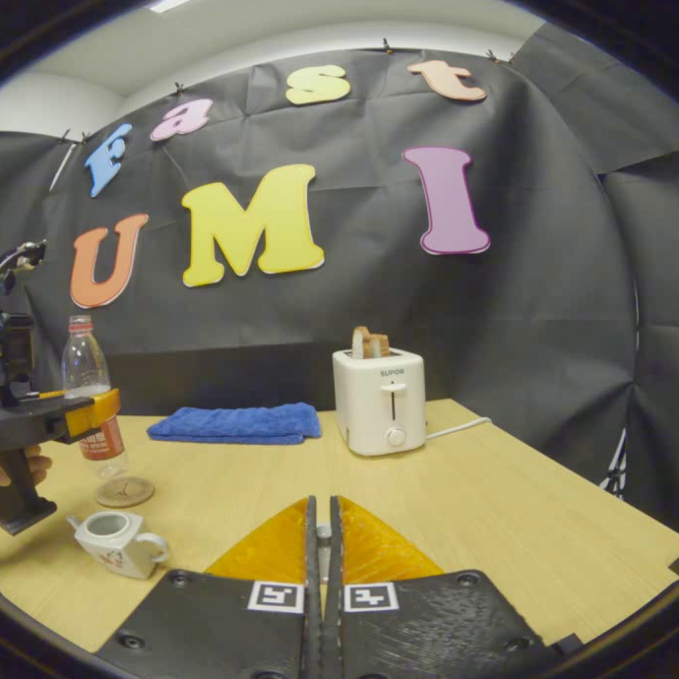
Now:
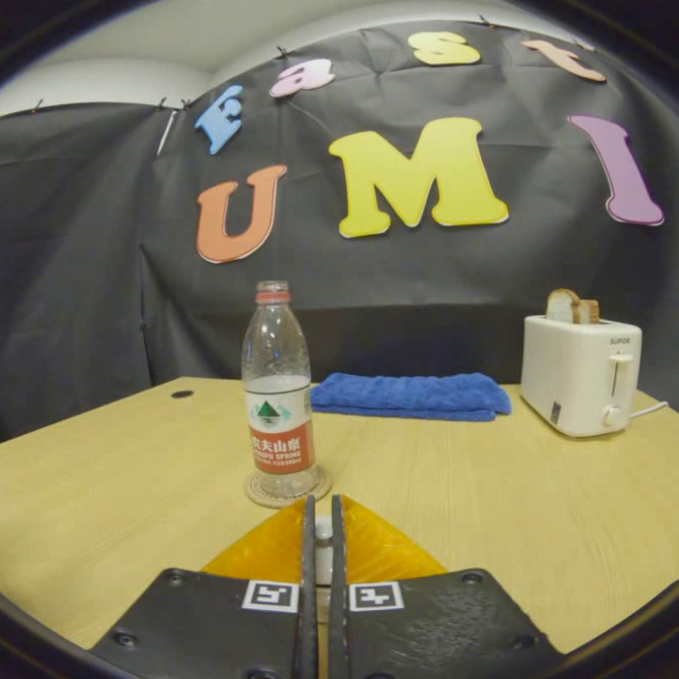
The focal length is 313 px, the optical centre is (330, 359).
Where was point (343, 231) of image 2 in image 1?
[186, 281]
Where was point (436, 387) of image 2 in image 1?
[262, 416]
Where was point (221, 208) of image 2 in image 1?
[92, 254]
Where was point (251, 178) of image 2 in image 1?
[118, 226]
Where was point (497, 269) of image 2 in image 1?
[311, 310]
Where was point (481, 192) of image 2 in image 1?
[302, 239]
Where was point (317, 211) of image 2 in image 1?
[168, 260]
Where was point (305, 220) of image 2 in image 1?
[158, 269]
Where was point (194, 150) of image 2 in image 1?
[79, 190]
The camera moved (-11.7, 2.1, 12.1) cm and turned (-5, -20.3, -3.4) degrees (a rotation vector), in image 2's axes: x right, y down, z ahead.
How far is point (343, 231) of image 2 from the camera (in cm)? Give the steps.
Match in image 1: (186, 281)
Lens distortion: too large to triangulate
Depth by eye ≈ 66.2 cm
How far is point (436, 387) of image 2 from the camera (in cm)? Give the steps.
Match in image 1: (262, 416)
Lens distortion: too large to triangulate
Depth by eye ≈ 58.4 cm
